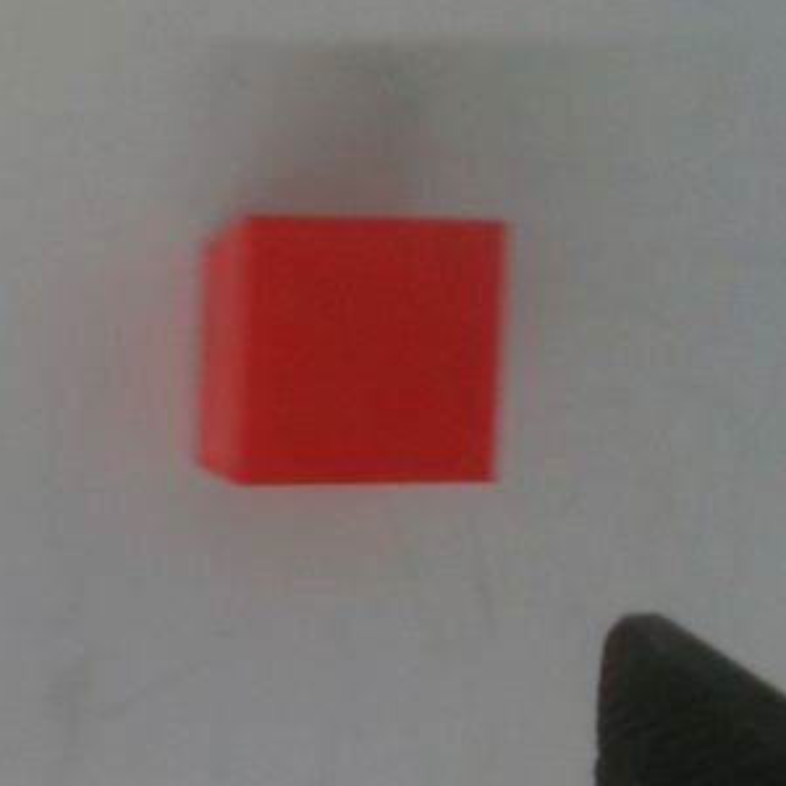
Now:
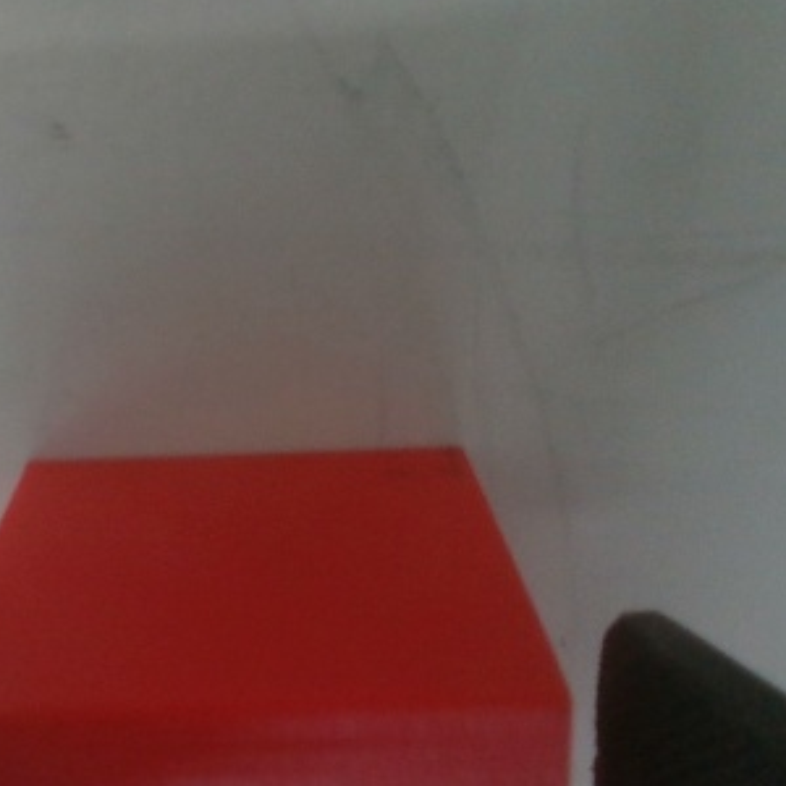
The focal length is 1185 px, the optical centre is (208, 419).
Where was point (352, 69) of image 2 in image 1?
[392, 101]
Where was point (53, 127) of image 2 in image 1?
[257, 115]
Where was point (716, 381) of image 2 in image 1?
[560, 261]
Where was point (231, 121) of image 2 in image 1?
[338, 119]
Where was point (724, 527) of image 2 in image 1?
[570, 335]
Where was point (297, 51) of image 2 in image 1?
[368, 91]
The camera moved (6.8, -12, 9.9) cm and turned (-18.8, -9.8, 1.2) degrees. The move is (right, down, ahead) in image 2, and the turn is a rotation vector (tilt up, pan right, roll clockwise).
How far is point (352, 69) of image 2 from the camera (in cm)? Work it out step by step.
In image 1: (392, 101)
Lens distortion: small
Corrected for the turn = (392, 101) rotated by (18.8, 9.8, -1.2) degrees = (647, -412)
Parallax in y = -412 - 69 = -481 px
Pixels from centre = -412 - 419 = -831 px
Depth = (focal length × move down - pixels from centre × move ahead) / parallax = (1185 × (-12) - (-831) × 9.9) / (-481) = (-14220 - (-8226.9)) / (-481) = -5993.1 / (-481) = 12.5 cm
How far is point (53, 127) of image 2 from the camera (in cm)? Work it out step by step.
In image 1: (257, 115)
Lens distortion: small
Corrected for the turn = (257, 115) rotated by (18.8, 9.8, -1.2) degrees = (478, -375)
Parallax in y = -375 - 127 = -502 px
Pixels from centre = -375 - 419 = -794 px
Depth = (focal length × move down - pixels from centre × move ahead) / parallax = (1185 × (-12) - (-794) × 9.9) / (-502) = (-14220 - (-7860.6)) / (-502) = -6359.4 / (-502) = 12.7 cm
